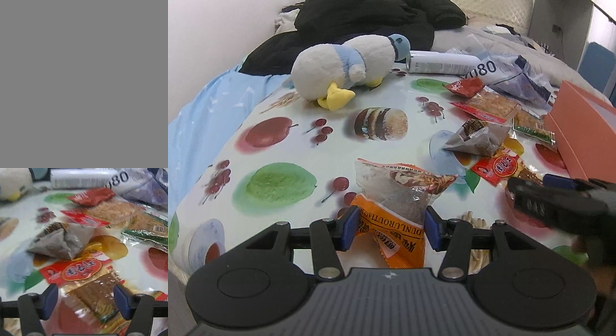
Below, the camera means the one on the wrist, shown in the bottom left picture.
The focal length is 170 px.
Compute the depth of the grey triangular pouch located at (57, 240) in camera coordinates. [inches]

About 9.1 in.

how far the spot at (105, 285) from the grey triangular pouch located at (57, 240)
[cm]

Estimated: 8.6 cm.

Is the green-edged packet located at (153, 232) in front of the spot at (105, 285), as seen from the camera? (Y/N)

N

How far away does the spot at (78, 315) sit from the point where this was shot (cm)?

Roughly 17.2 cm.

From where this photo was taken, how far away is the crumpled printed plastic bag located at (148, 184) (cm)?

The crumpled printed plastic bag located at (148, 184) sits about 38.0 cm away.

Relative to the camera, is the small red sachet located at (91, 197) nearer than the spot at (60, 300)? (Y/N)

N

